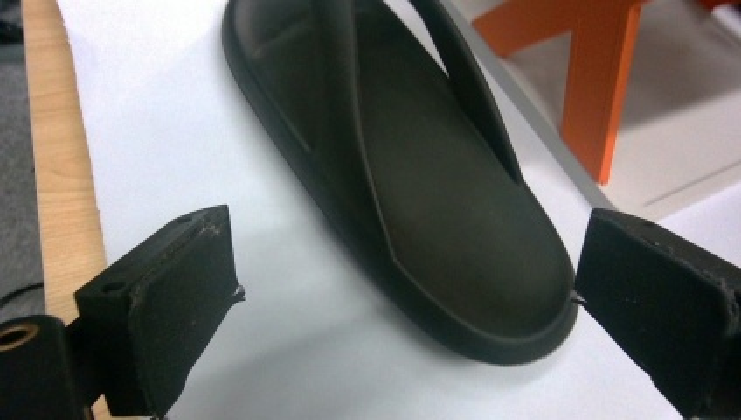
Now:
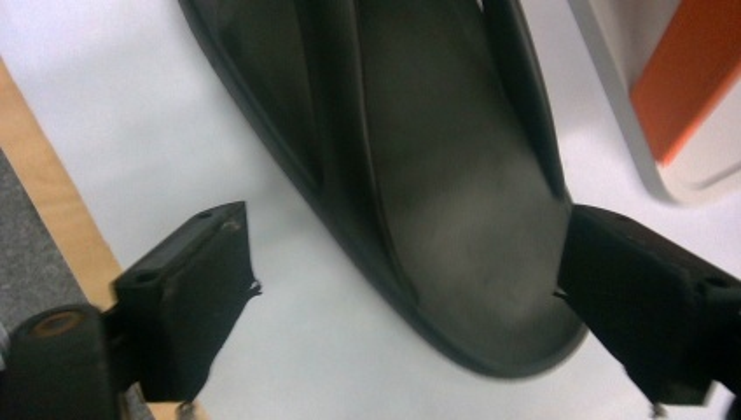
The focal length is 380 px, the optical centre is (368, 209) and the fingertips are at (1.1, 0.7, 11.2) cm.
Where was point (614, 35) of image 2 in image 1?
[540, 103]
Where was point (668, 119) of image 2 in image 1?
[591, 147]
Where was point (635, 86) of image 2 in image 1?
[562, 129]
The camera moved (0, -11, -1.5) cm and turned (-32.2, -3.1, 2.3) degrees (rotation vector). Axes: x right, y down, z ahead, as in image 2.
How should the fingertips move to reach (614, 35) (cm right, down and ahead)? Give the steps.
In image 1: (540, 103)
Lens distortion: small
With the camera's turn undone = (540, 103) rotated by (32.2, 3.1, -2.3) degrees = (639, -234)
Shift in y = -234 − 35 = -269 px
Pixels from centre = -234 − 209 = -443 px
Depth = (focal length × move down − pixels from centre × move ahead) / shift = (380 × (-11) − (-443) × (-1.5)) / (-269) = (-4180 − 664.5) / (-269) = -4844.5 / (-269) = 18.0 cm
Right of the camera ≈ 11.8 cm
Down from the camera ≈ -8.3 cm
Offset = (right, down, depth) − fingertips = (11.8, -8.3, 18.0) − (1.1, 0.7, 11.2) = (10.7, -9.0, 6.8) cm
Is that point where the fingertips would close? no
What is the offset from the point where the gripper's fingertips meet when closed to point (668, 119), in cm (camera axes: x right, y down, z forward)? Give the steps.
In image 1: (591, 147)
Lens distortion: small
With the camera's turn undone = (591, 147) rotated by (32.2, 3.1, -2.3) degrees = (693, -152)
Shift in y = -152 − 119 = -271 px
Pixels from centre = -152 − 209 = -361 px
Depth = (focal length × move down − pixels from centre × move ahead) / shift = (380 × (-11) − (-361) × (-1.5)) / (-271) = (-4180 − 541.5) / (-271) = -4721.5 / (-271) = 17.4 cm
Right of the camera ≈ 13.9 cm
Down from the camera ≈ -4.2 cm
Offset = (right, down, depth) − fingertips = (13.9, -4.2, 17.4) − (1.1, 0.7, 11.2) = (12.8, -4.9, 6.2) cm
Is that point where the fingertips would close? no
